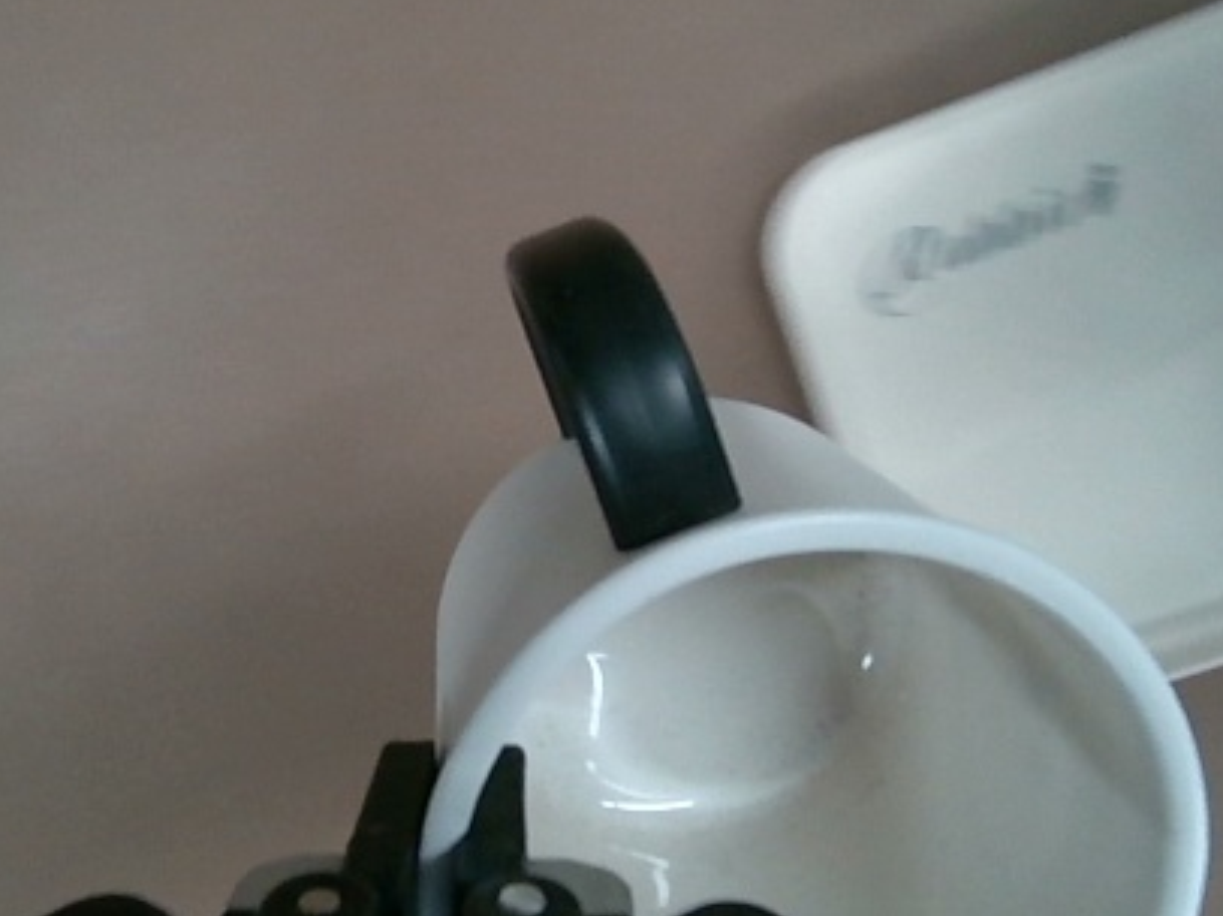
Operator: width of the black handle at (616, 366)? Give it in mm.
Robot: The black handle at (616, 366): about 16 mm.
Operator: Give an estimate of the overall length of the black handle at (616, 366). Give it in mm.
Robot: Roughly 38 mm at its longest.
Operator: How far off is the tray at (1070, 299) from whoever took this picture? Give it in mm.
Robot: Approximately 395 mm.
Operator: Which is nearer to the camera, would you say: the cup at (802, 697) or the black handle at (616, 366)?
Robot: Pretty sure it's the black handle.
